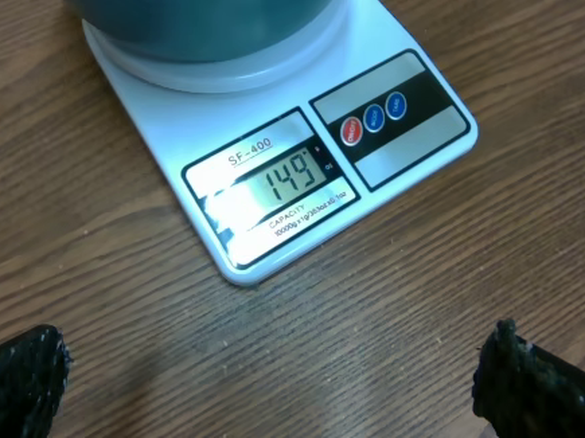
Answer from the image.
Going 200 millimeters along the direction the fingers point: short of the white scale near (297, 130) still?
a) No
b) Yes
a)
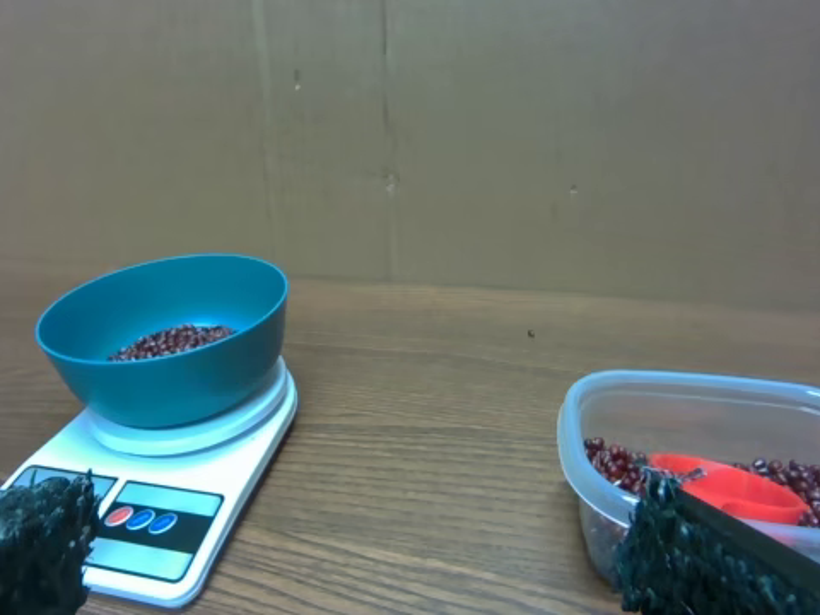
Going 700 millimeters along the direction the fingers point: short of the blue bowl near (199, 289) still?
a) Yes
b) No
b)
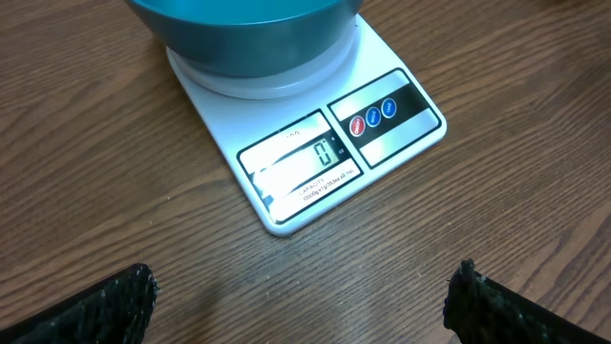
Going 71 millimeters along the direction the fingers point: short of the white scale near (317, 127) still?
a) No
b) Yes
b)
